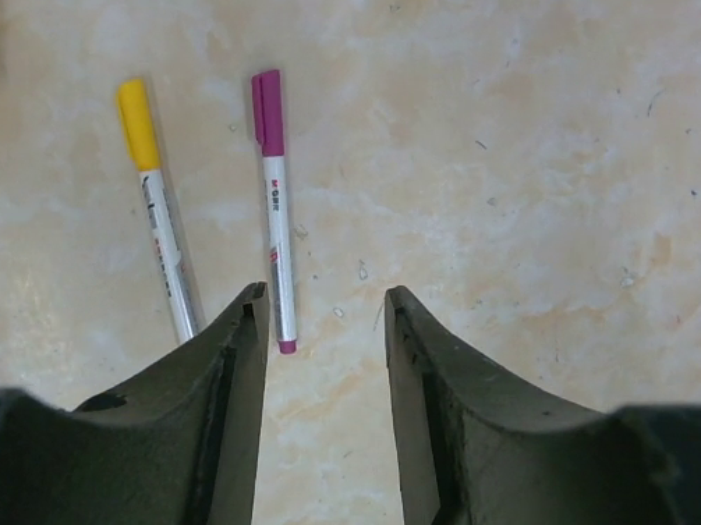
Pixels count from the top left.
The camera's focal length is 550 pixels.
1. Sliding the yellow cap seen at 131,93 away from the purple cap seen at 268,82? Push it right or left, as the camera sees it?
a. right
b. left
b
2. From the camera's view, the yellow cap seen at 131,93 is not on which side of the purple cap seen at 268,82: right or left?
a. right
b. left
a
